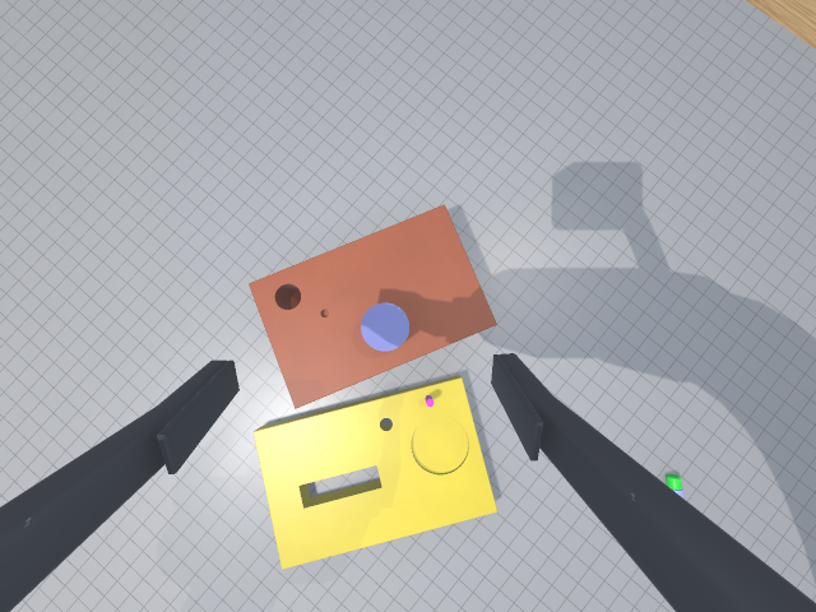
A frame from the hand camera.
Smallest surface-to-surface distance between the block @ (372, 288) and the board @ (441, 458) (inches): 0.4
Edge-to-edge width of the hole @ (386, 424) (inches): 0.4
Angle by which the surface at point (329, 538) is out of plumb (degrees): 90
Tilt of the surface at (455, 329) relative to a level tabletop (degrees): 0
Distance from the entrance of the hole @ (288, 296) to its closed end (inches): 1.2
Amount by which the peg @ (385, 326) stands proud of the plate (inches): 1.3
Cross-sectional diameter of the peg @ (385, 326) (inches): 1.2
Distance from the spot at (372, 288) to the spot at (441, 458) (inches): 5.4
